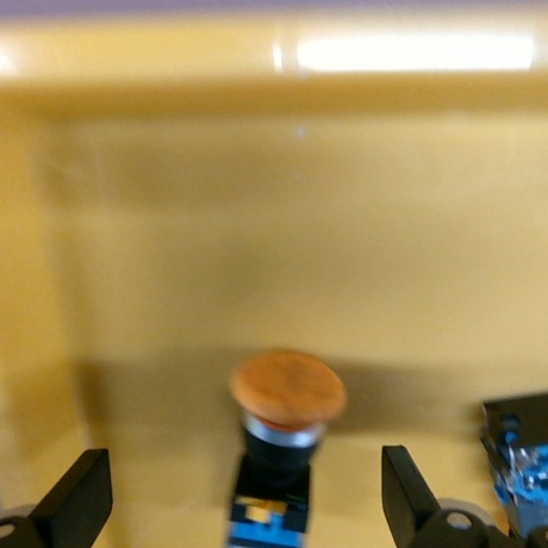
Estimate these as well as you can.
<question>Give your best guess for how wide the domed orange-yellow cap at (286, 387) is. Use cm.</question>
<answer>3.6 cm</answer>
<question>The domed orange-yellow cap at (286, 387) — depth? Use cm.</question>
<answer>15.8 cm</answer>
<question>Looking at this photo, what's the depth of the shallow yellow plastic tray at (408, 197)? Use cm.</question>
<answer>15.1 cm</answer>
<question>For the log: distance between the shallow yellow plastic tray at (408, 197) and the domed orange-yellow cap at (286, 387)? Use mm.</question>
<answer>76 mm</answer>
